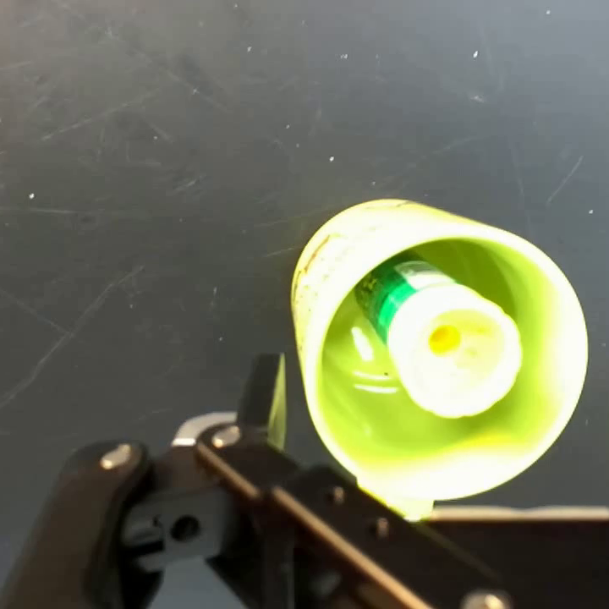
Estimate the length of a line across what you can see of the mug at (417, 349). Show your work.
Actual size ≈ 8.2 cm
Edges: (305, 396), (570, 286)
Size in pixels = √((570 − 305)² + (396 − 286)²) = 287 px
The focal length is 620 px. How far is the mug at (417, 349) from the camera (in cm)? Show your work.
Distance from the camera = focal length × actual size / size in pixels = 620 × 8.2 / 287 = 17.7 cm
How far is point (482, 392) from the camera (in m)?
0.165
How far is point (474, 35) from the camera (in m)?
0.252
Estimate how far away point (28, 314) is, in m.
0.260
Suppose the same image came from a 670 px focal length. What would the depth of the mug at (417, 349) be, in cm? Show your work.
Distance from the camera = focal length × actual size / size in pixels = 670 × 8.2 / 287 = 19.1 cm
